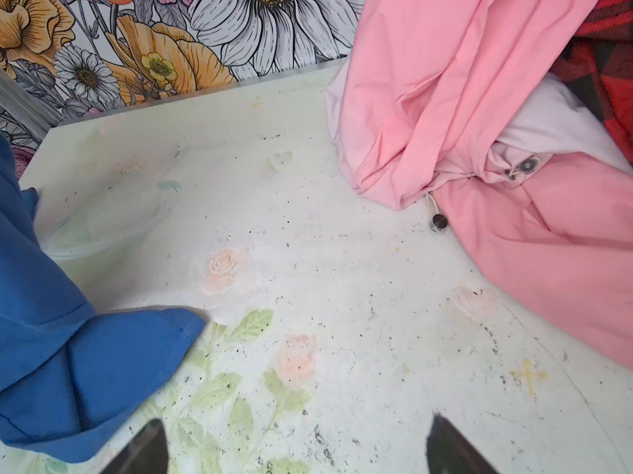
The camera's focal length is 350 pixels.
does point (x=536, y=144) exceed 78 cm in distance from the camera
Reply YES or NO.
NO

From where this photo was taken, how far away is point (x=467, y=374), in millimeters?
304 mm

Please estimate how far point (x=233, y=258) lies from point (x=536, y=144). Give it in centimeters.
33.4 cm

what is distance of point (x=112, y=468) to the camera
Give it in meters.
0.072 m

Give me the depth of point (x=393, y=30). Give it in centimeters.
30.5 cm

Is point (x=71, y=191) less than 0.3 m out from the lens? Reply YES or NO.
NO

